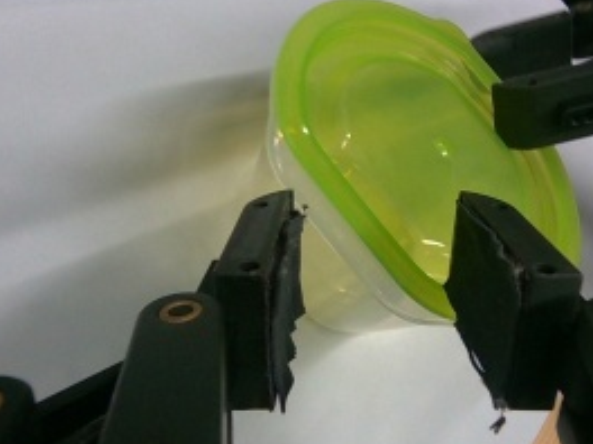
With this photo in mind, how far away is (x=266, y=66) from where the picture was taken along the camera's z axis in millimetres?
207

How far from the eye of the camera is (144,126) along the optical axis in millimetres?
166

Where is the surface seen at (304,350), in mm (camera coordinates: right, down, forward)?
(3, 41, 155)

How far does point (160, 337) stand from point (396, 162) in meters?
0.073

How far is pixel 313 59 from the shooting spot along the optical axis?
112 mm

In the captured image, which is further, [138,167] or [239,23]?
[239,23]

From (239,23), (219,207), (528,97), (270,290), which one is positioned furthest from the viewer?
(239,23)

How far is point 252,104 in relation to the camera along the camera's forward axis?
193 mm

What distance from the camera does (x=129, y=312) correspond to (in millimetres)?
136

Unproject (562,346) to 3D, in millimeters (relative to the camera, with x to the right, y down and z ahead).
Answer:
(41, 19, 72)

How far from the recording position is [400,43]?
14.9cm

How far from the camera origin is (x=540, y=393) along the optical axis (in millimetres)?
76

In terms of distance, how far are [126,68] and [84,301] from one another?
0.085m

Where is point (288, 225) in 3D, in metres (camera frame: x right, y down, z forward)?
(-0.001, 0.001, 0.092)

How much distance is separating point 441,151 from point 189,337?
0.094m

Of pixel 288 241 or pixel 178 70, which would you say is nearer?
pixel 288 241

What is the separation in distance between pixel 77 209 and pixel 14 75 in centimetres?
4.8

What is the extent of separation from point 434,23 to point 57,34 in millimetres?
125

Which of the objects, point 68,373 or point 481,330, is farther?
point 68,373

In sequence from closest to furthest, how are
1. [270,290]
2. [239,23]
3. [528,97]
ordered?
[270,290]
[528,97]
[239,23]

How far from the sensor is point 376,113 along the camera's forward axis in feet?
0.409

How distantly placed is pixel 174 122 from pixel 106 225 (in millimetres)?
47

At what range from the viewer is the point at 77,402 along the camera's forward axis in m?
0.067
